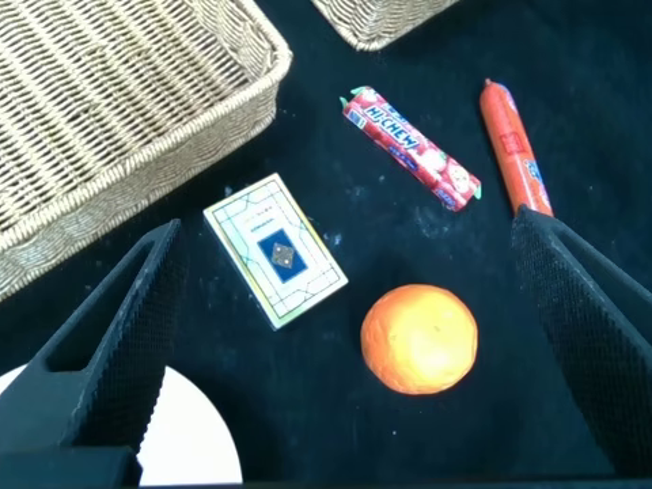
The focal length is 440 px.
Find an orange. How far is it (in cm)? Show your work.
Location: (420, 333)
Opposite edges: (361, 339), (477, 339)
Apparent size = 477 - 361 = 116 px
Actual size: about 7.0 cm
Depth = focal length * actual size / apparent size = 440 * 7.0 / 116 = 26.6 cm
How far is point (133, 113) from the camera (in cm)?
31.8
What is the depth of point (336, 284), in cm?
30.4
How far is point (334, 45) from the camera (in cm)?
38.2
